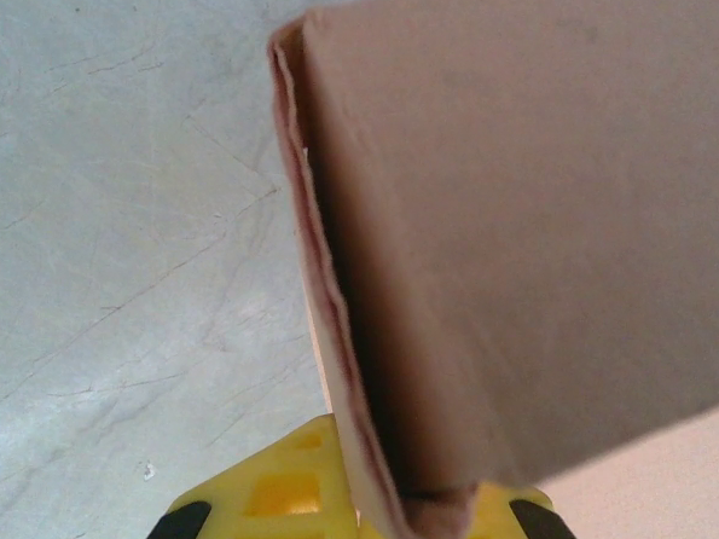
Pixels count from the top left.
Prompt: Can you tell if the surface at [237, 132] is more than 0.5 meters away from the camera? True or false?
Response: false

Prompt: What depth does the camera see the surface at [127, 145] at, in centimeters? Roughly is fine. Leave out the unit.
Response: 20

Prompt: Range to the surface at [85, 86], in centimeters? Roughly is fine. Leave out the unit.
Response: 18

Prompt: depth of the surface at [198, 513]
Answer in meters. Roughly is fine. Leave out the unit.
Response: 0.06

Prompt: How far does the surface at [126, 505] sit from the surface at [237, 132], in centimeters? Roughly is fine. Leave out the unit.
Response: 20

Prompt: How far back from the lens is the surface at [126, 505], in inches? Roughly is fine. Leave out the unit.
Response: 9

